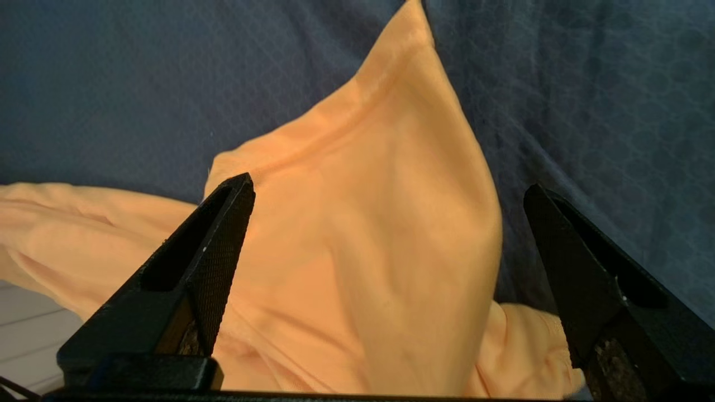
Measured from the camera, the closer of the point at <519, 247> and the point at <19, 56> is the point at <519, 247>.
The camera depth at the point at <193, 301> is 7.7 centimeters.
The camera sees the point at <381, 199> at a depth of 16.4 centimeters.
Seen from the camera, the point at <22, 113> lies at a depth of 39.9 centimeters.
The photo places the point at <313, 216> at a depth of 19.8 centimeters.
The photo places the point at <572, 302> at a depth of 9.0 centimeters.
Measured point to point, the point at <381, 199> and the point at <19, 56> are 48.7 centimeters apart.
The distance separating the point at <193, 301> and the point at <572, 302> is roughly 9.0 centimeters.
